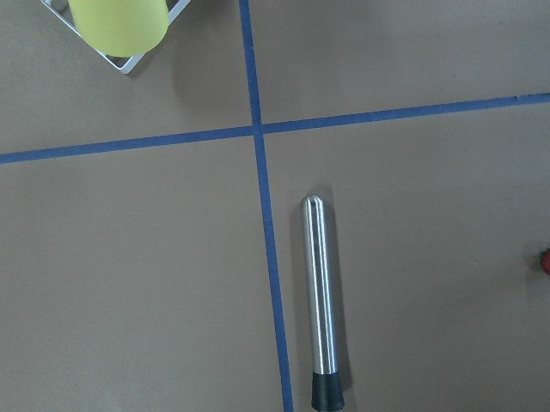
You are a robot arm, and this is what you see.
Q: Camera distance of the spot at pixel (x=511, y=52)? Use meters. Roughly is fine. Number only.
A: 0.41
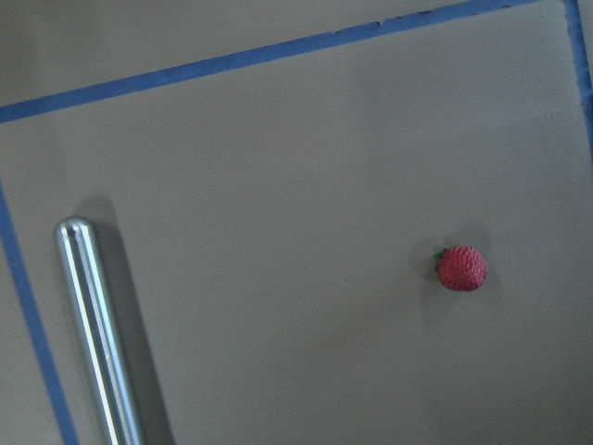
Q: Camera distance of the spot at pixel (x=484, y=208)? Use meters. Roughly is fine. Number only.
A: 0.30
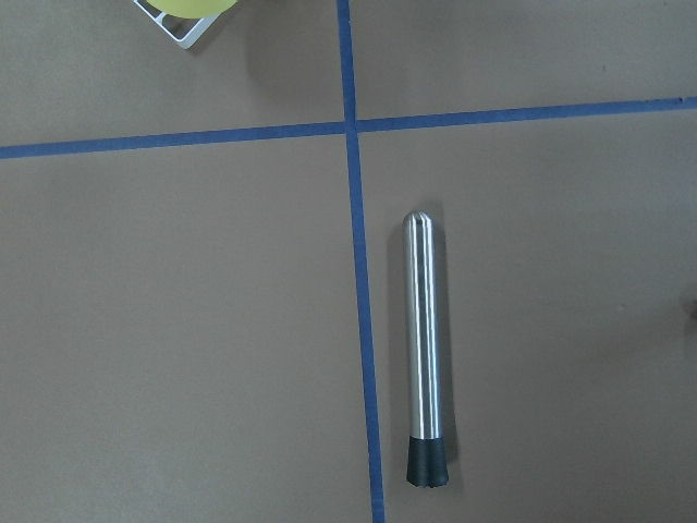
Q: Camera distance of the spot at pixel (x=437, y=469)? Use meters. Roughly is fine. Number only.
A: 0.38
